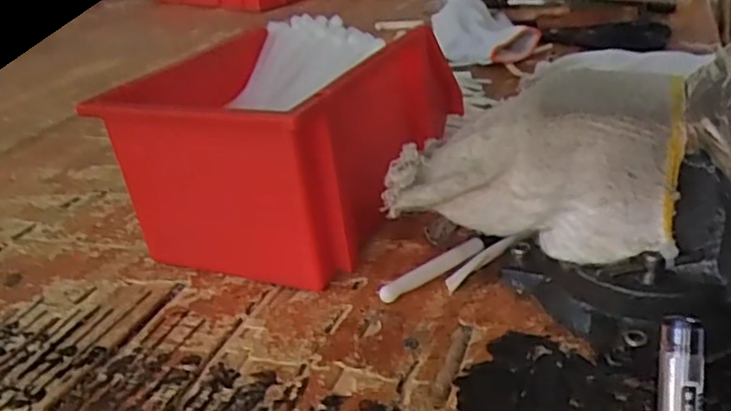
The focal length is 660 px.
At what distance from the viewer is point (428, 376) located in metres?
0.316

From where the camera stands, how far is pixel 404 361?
328 millimetres

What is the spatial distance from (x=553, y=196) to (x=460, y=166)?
4.6 centimetres

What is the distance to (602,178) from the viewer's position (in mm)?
304

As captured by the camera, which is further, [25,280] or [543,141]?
[25,280]

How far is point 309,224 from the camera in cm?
36.3

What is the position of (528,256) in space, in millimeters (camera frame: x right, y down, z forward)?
(93, 29, 378)

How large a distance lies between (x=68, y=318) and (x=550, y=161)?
11.64 inches

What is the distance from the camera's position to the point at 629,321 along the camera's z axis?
1.042 ft

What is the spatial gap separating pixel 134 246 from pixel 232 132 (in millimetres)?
174

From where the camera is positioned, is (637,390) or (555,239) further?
(555,239)

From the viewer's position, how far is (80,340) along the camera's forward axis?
14.94 inches

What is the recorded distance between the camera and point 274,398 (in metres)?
0.315

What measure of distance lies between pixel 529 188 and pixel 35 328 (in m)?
0.298

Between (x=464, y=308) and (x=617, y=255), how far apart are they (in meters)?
0.085

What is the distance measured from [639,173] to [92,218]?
1.351ft

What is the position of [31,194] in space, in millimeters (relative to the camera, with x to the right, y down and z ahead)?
(-296, -10, 589)

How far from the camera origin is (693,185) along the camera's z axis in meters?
0.296

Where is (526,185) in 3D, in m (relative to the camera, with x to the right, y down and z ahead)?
(0.076, -0.010, 0.312)

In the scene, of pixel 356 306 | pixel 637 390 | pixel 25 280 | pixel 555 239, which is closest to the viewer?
pixel 637 390

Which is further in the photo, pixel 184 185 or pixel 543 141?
pixel 184 185

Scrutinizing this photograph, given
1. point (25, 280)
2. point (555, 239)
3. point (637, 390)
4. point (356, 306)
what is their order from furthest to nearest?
point (25, 280) > point (356, 306) > point (555, 239) > point (637, 390)

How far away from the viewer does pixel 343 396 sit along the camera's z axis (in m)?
0.310
